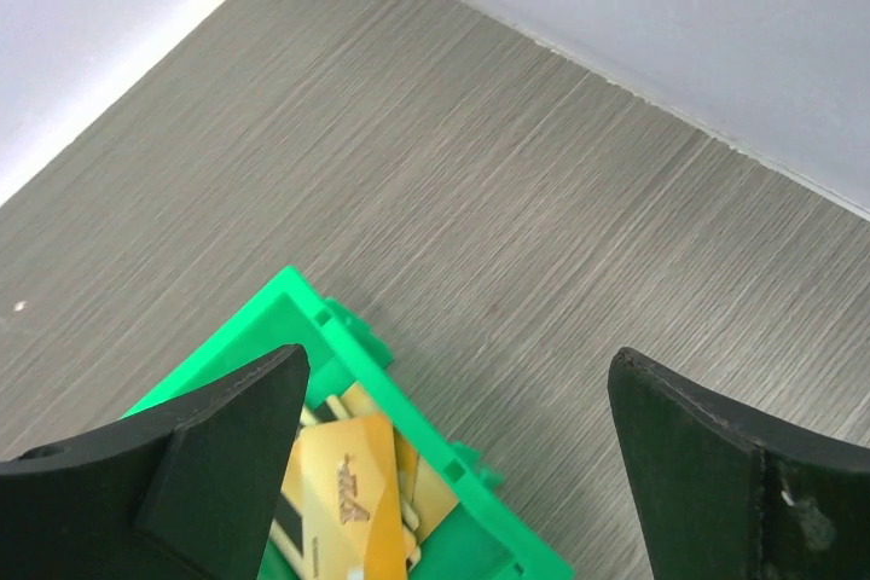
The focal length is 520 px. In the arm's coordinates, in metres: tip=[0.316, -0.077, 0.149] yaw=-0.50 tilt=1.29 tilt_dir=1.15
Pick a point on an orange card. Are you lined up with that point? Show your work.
Orange card: pixel (343, 494)
Going straight down, the gripper lands at: (528, 429)
Gap right in the image ≈ -0.090 m
Gap up in the image ≈ -0.031 m
Image right, in the arm's axes = (cos(yaw), sin(yaw)) = (cos(-0.50), sin(-0.50)) = (0.878, -0.479)
Image up, in the arm's axes = (-sin(yaw), cos(yaw)) = (0.479, 0.878)
Move = gap right * image right + gap up * image up = -0.090 * (0.878, -0.479) + (-0.031) * (0.479, 0.878) = (-0.094, 0.016) m
New position = tip + move = (0.316, -0.077) + (-0.094, 0.016) = (0.222, -0.061) m
Length of the move = sqrt((-0.094)^2 + 0.016^2) = 0.095 m
Lined up (within 0.02 m)? 0.095 >= 0.02, so no
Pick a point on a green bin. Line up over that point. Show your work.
Green bin: pixel (308, 302)
Going straight down, the gripper lands at: (528, 429)
Gap right in the image ≈ -0.083 m
Gap up in the image ≈ 0.047 m
Image right, in the arm's axes = (cos(yaw), sin(yaw)) = (cos(-0.50), sin(-0.50)) = (0.878, -0.479)
Image up, in the arm's axes = (-sin(yaw), cos(yaw)) = (0.479, 0.878)
Move = gap right * image right + gap up * image up = -0.083 * (0.878, -0.479) + 0.047 * (0.479, 0.878) = (-0.050, 0.081) m
New position = tip + move = (0.316, -0.077) + (-0.050, 0.081) = (0.266, 0.004) m
Length of the move = sqrt((-0.050)^2 + 0.081^2) = 0.095 m
Already lined up (within 0.02 m)? 0.095 >= 0.02, so no
